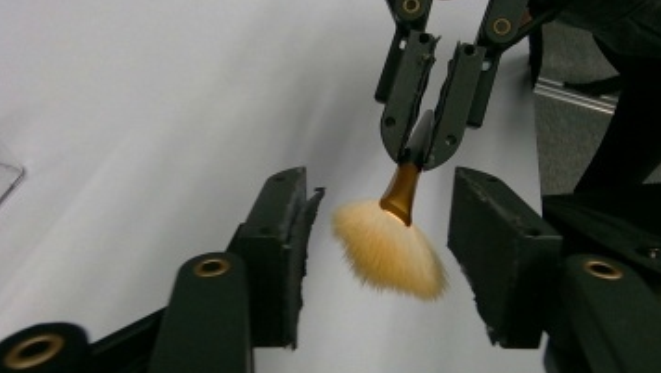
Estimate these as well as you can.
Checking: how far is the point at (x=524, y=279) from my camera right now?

7.1 centimetres.

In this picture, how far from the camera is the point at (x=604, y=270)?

6.6 centimetres.

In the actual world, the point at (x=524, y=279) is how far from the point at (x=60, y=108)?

28.8 centimetres.

